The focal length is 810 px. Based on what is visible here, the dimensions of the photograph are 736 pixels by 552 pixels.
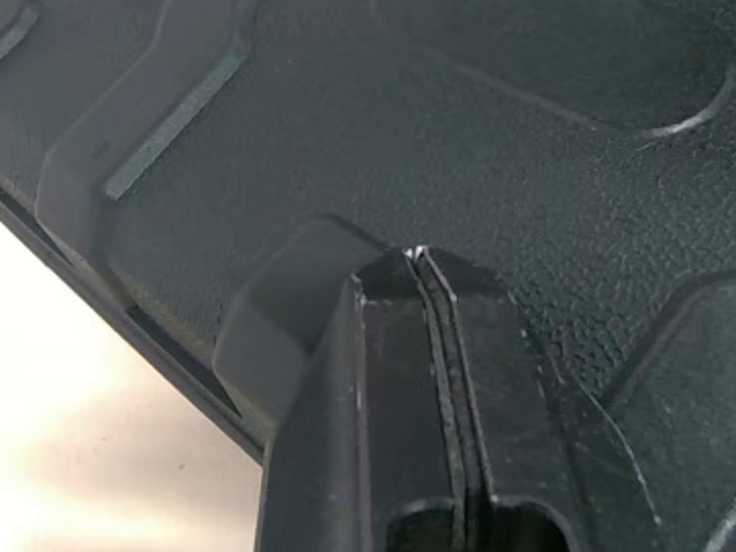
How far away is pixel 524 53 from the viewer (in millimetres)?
134

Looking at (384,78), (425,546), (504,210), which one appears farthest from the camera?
(384,78)

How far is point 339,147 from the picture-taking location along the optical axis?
0.14 metres

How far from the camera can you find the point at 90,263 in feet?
0.49

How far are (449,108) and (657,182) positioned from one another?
0.117 ft

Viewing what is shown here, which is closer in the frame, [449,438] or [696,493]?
[449,438]

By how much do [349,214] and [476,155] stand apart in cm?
2.2

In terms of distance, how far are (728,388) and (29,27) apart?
163mm

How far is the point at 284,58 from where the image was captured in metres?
0.15

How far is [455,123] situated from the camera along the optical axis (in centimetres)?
13.1

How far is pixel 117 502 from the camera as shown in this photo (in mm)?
166

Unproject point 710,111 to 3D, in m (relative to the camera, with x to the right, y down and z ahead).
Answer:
(0.051, -0.025, 0.121)

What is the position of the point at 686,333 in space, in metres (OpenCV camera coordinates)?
(0.041, 0.007, 0.104)

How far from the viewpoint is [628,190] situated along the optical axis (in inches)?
4.59

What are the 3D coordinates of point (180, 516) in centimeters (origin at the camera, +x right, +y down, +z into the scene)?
(-3.8, 4.9, 16.4)

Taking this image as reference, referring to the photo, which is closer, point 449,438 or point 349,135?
point 449,438

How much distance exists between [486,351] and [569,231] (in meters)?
0.05

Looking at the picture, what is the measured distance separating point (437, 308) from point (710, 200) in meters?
0.06

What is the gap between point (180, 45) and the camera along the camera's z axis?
6.34 inches

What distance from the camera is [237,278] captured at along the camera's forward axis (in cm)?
13.3

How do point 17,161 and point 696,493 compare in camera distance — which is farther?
point 17,161

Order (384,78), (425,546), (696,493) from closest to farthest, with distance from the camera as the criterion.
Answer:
(425,546) → (696,493) → (384,78)
